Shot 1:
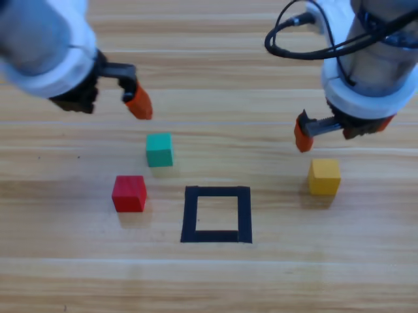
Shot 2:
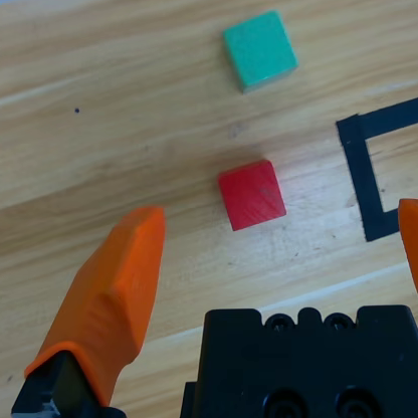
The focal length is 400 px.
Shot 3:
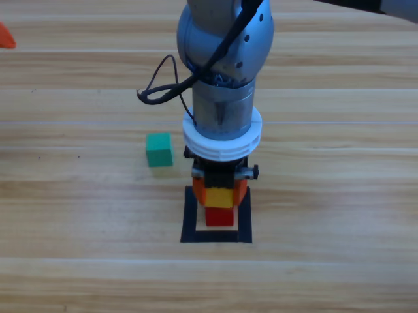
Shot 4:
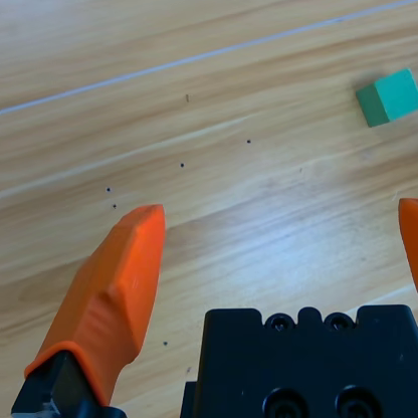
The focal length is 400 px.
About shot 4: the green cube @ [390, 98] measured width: 2 in.
